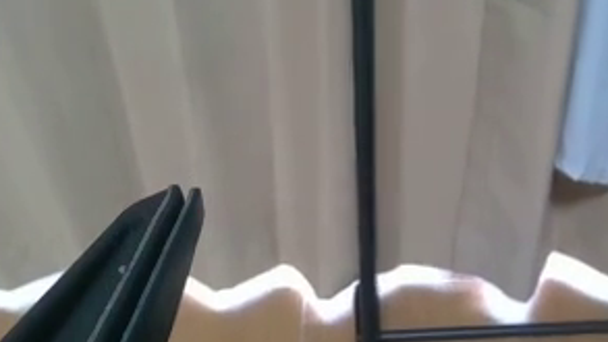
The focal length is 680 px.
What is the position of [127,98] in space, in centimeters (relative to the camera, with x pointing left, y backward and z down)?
(18.7, -77.1, -7.7)

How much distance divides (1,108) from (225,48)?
25.4 cm

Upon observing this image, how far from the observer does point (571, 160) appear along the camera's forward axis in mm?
720

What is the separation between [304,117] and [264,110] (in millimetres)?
44

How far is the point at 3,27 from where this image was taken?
0.72m

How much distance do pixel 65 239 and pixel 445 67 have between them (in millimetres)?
506

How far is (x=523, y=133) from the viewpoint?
0.71 metres

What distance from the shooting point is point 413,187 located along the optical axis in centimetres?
84.4

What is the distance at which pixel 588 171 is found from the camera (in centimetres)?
72.9

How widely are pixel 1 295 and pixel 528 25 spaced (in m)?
0.77

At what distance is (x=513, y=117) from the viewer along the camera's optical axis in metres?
0.71

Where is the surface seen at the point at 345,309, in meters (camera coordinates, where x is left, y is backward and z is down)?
(-0.056, -0.883, 0.183)

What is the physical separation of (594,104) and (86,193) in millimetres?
590

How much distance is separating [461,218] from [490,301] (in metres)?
0.13

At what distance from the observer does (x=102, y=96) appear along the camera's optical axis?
0.78 m

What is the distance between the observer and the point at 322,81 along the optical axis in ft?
2.37

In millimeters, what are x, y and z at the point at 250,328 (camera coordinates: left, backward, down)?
(68, -875, 203)

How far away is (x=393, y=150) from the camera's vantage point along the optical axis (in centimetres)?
81.7
